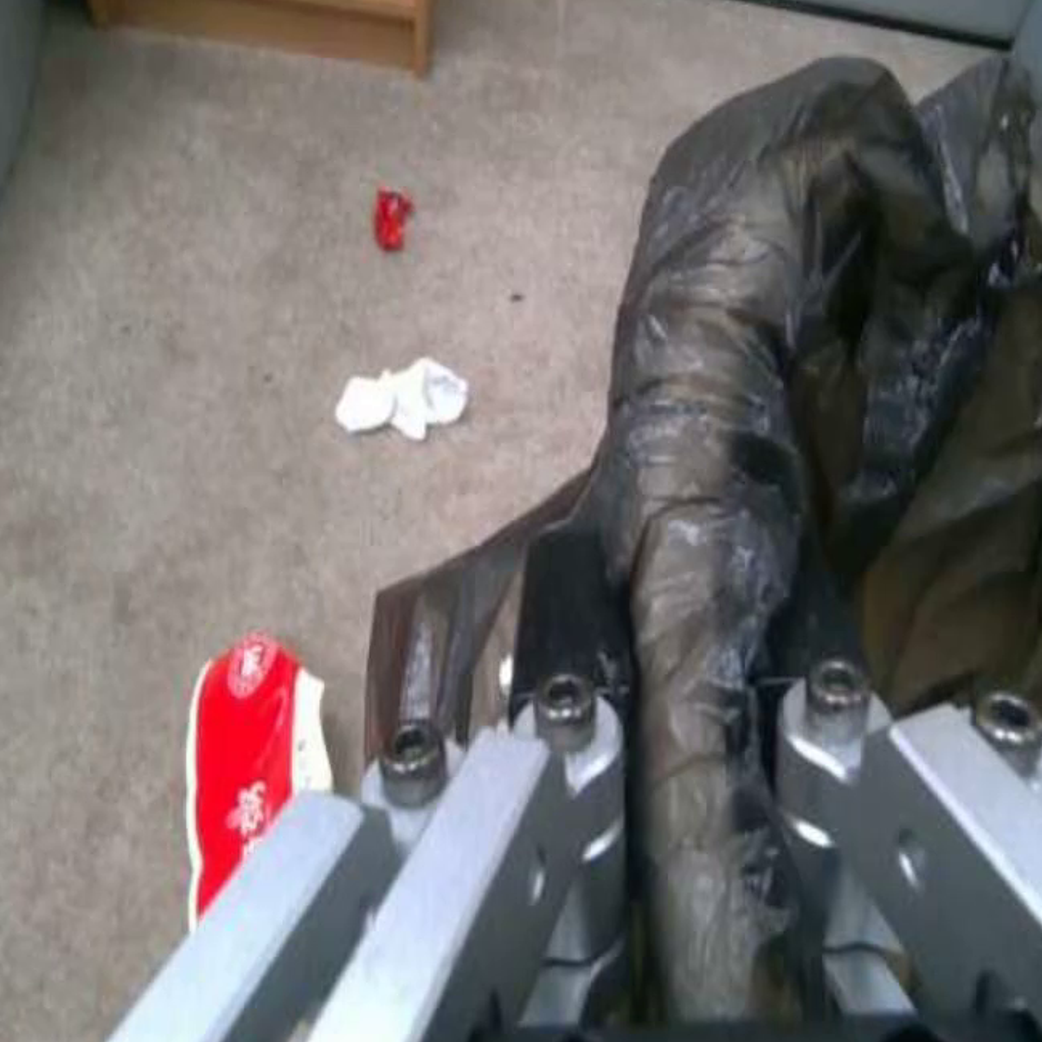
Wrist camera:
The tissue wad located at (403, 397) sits 0.71 meters from the camera.
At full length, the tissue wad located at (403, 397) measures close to 0.12 meters.
